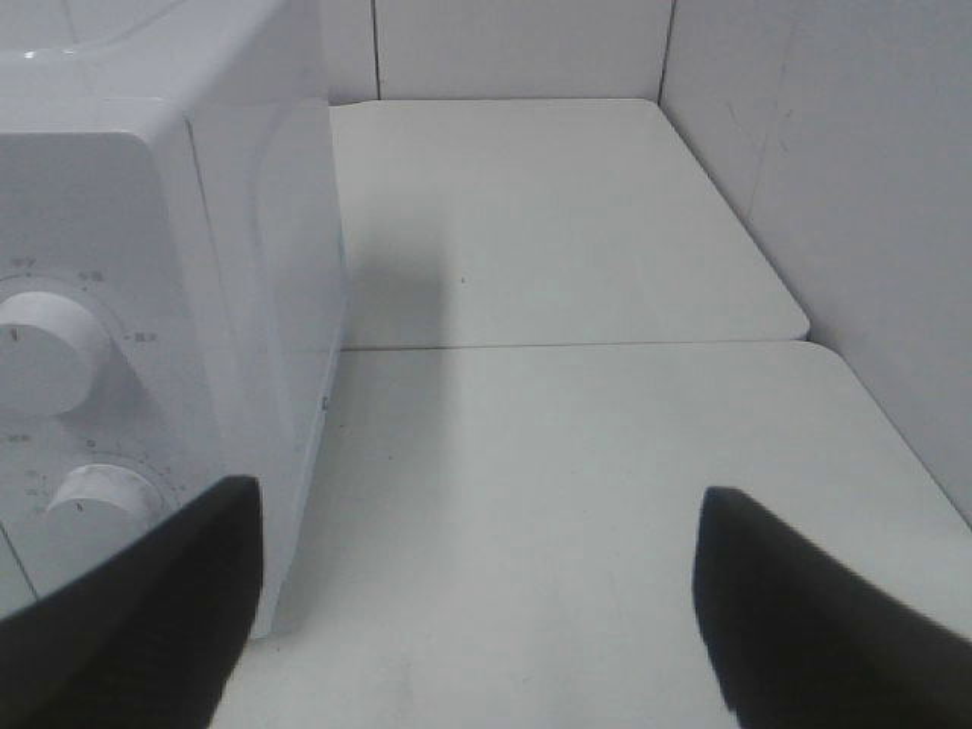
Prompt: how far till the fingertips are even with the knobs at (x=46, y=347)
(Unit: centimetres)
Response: approx. 11.7 cm

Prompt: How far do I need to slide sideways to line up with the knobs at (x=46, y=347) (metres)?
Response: left: 0.131 m

